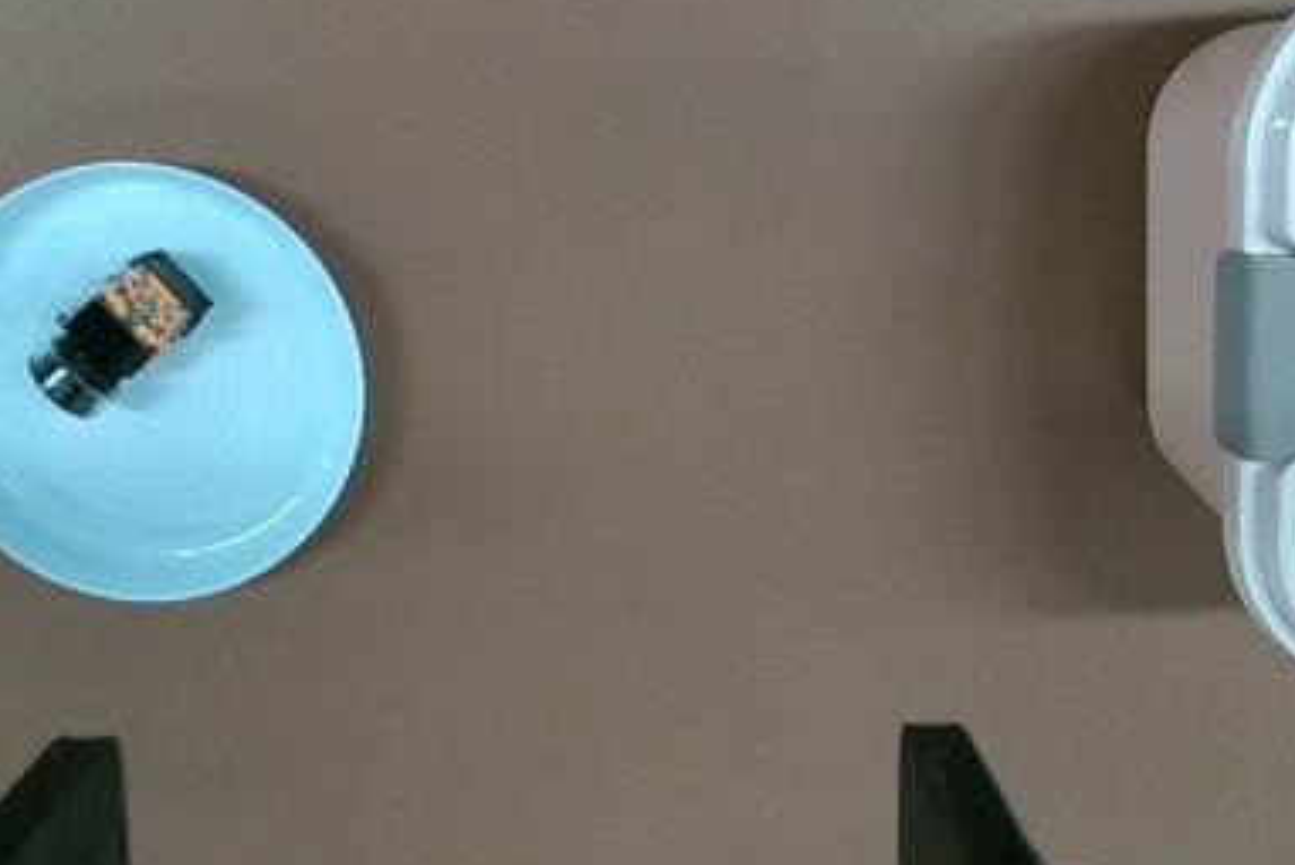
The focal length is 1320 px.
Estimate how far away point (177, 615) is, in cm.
57.0
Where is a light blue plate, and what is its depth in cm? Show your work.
Pixel: (174, 493)
Edges: (138, 164), (138, 598)
Span in pixels = 598 - 164 = 434 px
Real span ≈ 18.2 cm
Distance = focal length × real span / span in pixels = 1320 × 18.2 / 434 = 55.4 cm
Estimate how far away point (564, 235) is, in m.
0.544
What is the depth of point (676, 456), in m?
0.560
